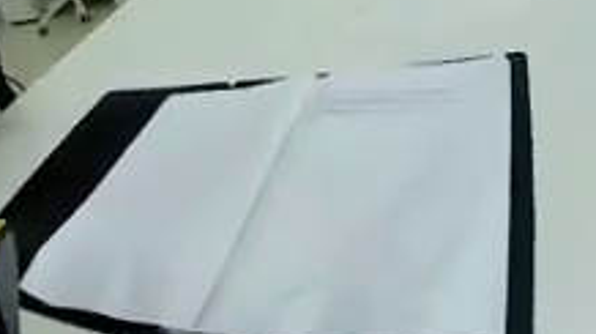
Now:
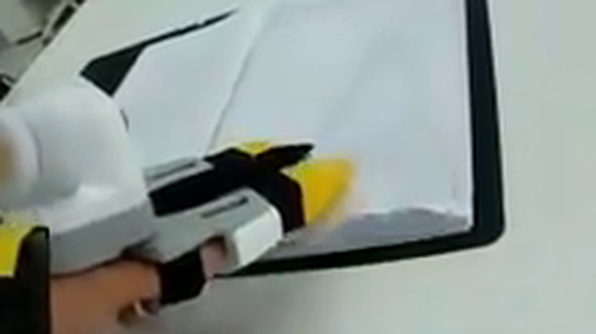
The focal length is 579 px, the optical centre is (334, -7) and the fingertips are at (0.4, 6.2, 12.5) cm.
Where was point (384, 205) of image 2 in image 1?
[422, 333]
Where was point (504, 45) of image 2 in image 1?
[542, 176]
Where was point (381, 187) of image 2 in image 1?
[418, 314]
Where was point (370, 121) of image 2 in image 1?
[409, 240]
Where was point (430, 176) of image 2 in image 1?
[467, 308]
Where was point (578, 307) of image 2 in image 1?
out of view
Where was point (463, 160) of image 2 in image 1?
[498, 292]
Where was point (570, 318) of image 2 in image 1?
out of view
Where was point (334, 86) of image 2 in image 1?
[377, 194]
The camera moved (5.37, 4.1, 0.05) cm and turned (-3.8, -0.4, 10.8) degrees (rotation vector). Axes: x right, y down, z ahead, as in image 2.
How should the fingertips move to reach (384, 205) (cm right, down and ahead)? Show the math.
Same point in image 1: (422, 333)
Lens distortion: too large to triangulate
Estimated depth ≈ 27.8 cm
Right of the camera ≈ 2.5 cm
Down from the camera ≈ 10.7 cm
Offset = (right, down, depth) − fingertips = (2.5, 10.7, 27.8) − (0.4, 6.2, 12.5) = (2.1, 4.5, 15.3) cm
Would closing now pinch that exact spot? no
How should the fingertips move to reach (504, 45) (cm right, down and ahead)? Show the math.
Same point in image 1: (542, 176)
Lens distortion: too large to triangulate
Estimated depth ≈ 36.6 cm
Right of the camera ≈ 11.1 cm
Down from the camera ≈ 3.4 cm
Offset = (right, down, depth) − fingertips = (11.1, 3.4, 36.6) − (0.4, 6.2, 12.5) = (10.7, -2.8, 24.1) cm
Would closing now pinch that exact spot? no
